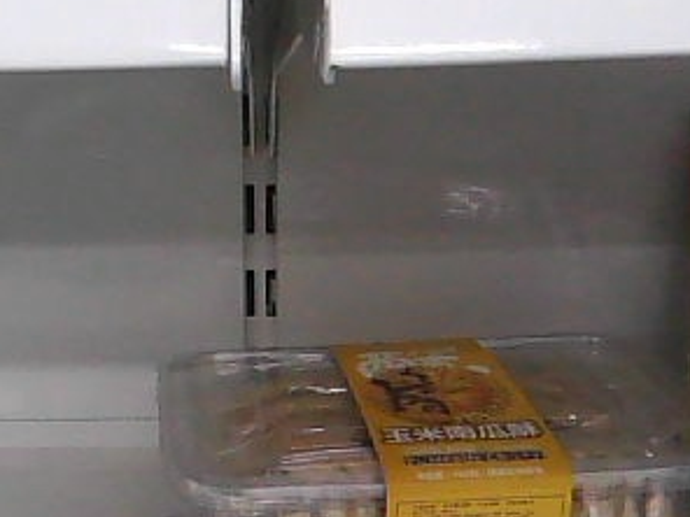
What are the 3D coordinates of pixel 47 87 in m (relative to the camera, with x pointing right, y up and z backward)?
(-0.159, 0.092, -0.604)

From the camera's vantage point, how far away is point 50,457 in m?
0.655

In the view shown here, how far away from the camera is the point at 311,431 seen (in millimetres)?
487

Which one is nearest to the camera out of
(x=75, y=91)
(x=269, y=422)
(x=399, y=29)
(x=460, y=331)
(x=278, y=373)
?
(x=399, y=29)

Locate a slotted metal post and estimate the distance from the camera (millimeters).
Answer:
[264, 147], 624 millimeters

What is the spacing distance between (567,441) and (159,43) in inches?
11.25

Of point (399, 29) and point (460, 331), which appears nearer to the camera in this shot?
point (399, 29)

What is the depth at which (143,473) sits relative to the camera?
25.18 inches

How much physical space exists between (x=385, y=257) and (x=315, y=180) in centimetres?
5.9

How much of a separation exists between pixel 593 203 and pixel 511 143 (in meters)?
0.057

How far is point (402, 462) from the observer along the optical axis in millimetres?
453

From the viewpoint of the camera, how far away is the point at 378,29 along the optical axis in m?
0.235

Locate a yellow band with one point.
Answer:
[427, 485]

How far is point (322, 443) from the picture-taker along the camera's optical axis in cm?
47.6

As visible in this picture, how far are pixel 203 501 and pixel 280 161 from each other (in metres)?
0.232

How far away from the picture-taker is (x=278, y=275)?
64.6 cm

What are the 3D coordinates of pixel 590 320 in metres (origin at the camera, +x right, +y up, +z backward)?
(0.137, -0.036, -0.663)

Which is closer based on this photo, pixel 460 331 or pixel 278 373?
pixel 278 373

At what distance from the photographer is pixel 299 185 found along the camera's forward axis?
0.630 metres
